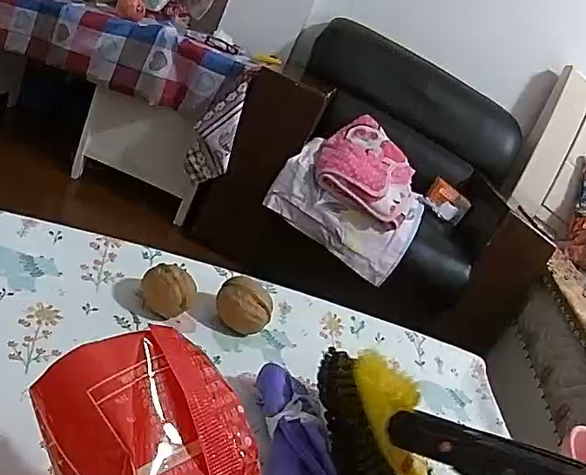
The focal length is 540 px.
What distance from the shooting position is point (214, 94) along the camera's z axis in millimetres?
1393

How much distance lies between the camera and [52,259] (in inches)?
12.62

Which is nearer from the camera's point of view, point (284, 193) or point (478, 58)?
point (284, 193)

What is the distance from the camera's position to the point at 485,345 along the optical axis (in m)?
1.48

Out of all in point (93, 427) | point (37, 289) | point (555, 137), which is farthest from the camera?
point (555, 137)

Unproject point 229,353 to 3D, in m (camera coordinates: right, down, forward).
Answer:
(-0.040, 0.073, 0.331)

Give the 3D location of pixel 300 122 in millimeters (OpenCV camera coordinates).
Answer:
(31, -295, 1366)

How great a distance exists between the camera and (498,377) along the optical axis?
4.538 ft

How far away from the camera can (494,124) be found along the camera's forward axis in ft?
6.04

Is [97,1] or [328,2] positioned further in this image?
[328,2]

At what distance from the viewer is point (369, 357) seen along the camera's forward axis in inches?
11.12

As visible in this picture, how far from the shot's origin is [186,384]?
0.440 ft

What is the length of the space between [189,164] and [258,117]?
22.9 centimetres

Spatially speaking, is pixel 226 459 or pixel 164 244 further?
pixel 164 244

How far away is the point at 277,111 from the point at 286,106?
0.095 ft

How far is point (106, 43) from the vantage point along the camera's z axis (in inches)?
53.14

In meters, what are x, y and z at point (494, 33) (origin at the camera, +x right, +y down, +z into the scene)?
(0.816, -0.812, 1.883)

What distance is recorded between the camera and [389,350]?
1.438 ft

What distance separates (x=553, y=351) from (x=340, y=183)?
66.5cm

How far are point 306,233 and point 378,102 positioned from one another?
2.196 feet

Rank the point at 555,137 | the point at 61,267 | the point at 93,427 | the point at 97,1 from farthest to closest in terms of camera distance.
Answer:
1. the point at 555,137
2. the point at 97,1
3. the point at 61,267
4. the point at 93,427

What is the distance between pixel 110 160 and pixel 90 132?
0.11 m

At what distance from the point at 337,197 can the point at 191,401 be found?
1.25 meters
